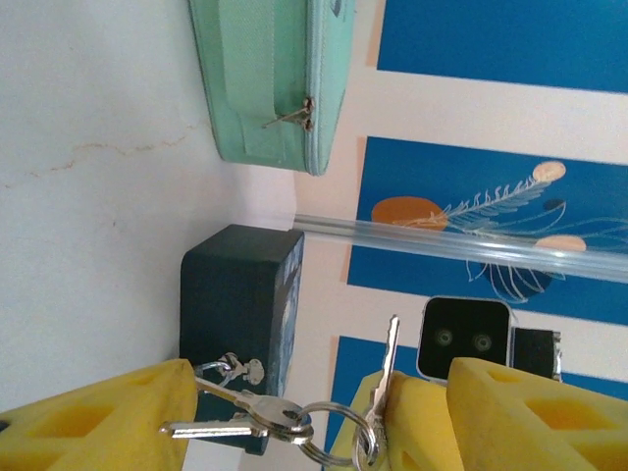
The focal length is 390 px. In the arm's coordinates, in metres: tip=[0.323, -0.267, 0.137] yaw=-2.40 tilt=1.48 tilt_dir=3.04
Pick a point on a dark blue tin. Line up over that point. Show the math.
Dark blue tin: at (240, 314)
Spot straight below the gripper: left of the picture
Gap right in the picture ≈ 0.022 m
Gap up in the picture ≈ -0.194 m
Picture right, in the arm's axes = (cos(yaw), sin(yaw)) = (cos(-2.40), sin(-2.40)) = (-0.737, -0.675)
Picture up, in the arm's axes = (-sin(yaw), cos(yaw)) = (0.675, -0.737)
Move = gap right × picture right + gap up × picture up = 0.022 × (-0.737, -0.675) + (-0.194) × (0.675, -0.737) = (-0.147, 0.128) m
Goal = tip + move = (0.323, -0.267) + (-0.147, 0.128) = (0.176, -0.139) m
Distance to move = √((-0.147)² + 0.128²) = 0.195 m
Already lined up (within 0.02 m)? 0.195 ≥ 0.02, so no
